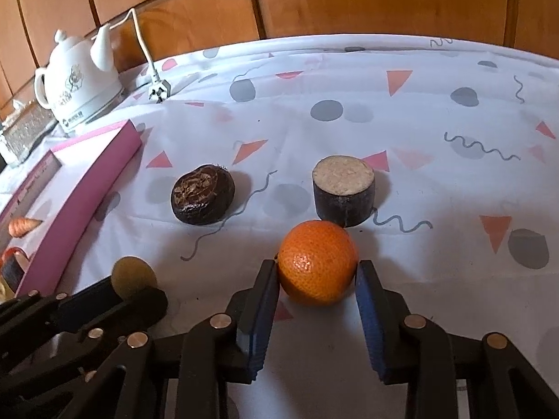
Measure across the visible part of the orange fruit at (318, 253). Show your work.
True size ~ 3.6 cm
Endpoints: (303, 302), (329, 222)
Apparent size = sqrt((329 - 303)**2 + (302 - 222)**2) = 84 px
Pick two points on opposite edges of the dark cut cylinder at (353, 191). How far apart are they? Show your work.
True size ~ 3.3 cm
Endpoints: (313, 191), (375, 191)
Apparent size = 375 - 313 = 62 px
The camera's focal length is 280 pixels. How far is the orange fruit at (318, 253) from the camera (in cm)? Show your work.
Depth = focal length * true size / apparent size = 280 * 3.6 / 84 = 12.0 cm
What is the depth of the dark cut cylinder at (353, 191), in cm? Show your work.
Depth = focal length * true size / apparent size = 280 * 3.3 / 62 = 14.9 cm
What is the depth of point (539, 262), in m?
0.12
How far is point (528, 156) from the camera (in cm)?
18.2
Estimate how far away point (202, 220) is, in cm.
16.4
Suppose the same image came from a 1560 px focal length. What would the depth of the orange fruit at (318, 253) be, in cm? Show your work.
Depth = focal length * true size / apparent size = 1560 * 3.6 / 84 = 66.9 cm
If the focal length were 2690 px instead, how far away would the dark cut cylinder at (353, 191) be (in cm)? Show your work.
Depth = focal length * true size / apparent size = 2690 * 3.3 / 62 = 143.2 cm
